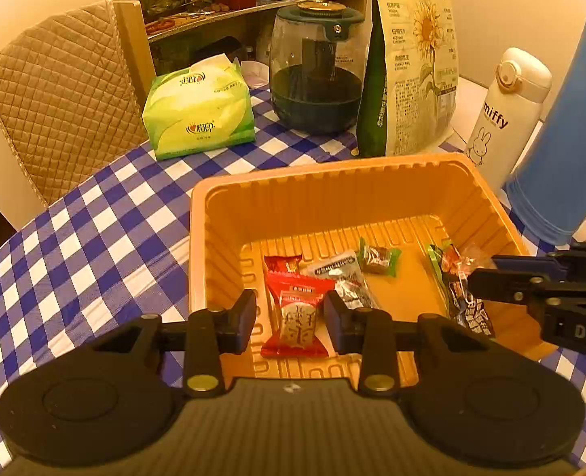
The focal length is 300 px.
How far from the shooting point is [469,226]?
26.2 cm

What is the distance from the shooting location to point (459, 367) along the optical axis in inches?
2.39

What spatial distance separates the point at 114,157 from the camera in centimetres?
80.4

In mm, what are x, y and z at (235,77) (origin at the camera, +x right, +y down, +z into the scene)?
(-68, -187, 314)

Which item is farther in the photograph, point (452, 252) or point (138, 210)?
point (138, 210)

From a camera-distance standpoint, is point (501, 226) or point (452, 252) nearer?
point (501, 226)

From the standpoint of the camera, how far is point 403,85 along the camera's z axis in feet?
0.90

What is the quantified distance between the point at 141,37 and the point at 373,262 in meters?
0.74

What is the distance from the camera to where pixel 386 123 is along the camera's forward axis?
0.29 m

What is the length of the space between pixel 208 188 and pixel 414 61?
0.26 meters

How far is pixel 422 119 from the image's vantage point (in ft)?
1.06

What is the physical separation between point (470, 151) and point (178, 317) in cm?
35.7

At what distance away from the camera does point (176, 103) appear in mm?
303

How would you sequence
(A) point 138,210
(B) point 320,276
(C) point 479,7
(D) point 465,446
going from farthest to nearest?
(C) point 479,7 > (A) point 138,210 > (B) point 320,276 > (D) point 465,446

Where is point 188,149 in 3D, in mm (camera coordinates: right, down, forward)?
(-130, -109, 346)

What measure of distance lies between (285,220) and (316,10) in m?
0.23

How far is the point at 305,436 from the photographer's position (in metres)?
0.05

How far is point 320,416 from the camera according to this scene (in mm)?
52

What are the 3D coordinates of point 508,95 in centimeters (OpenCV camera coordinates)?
(21.5, -13.8, 21.8)

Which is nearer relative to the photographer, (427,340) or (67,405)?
(67,405)

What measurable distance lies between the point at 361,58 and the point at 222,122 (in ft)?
0.58

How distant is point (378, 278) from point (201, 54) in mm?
1041

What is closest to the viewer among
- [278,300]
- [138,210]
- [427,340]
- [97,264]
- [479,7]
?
[427,340]
